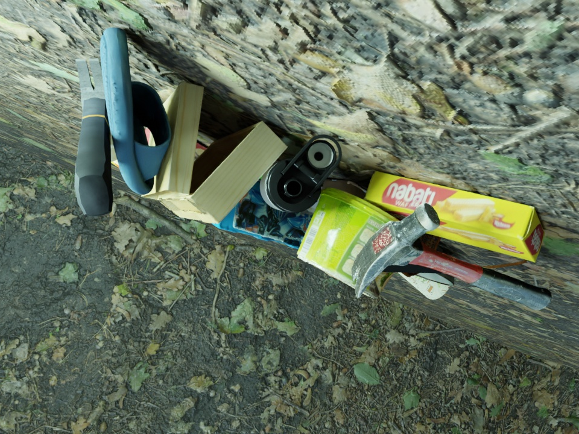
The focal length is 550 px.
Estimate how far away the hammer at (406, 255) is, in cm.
67.8
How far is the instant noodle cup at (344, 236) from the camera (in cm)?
71.1
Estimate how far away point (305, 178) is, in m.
0.678
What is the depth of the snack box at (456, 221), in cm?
66.0
